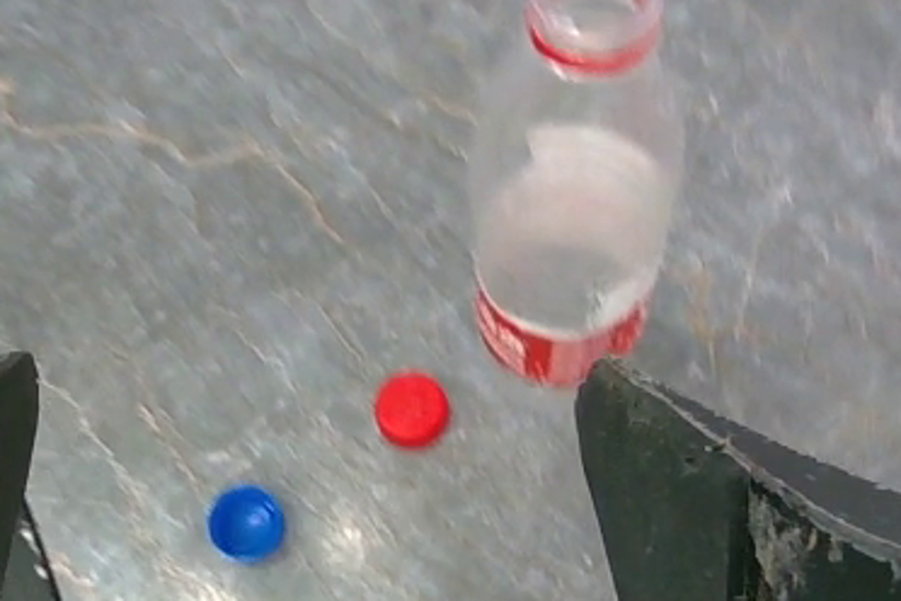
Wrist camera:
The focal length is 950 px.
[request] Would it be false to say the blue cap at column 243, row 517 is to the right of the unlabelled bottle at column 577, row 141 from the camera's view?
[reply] yes
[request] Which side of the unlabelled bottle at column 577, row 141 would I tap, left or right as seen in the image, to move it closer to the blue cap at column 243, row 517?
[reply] right
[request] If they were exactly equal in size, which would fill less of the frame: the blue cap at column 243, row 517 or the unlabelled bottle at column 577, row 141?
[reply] the blue cap
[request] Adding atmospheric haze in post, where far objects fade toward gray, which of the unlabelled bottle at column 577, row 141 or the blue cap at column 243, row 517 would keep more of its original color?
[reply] the unlabelled bottle
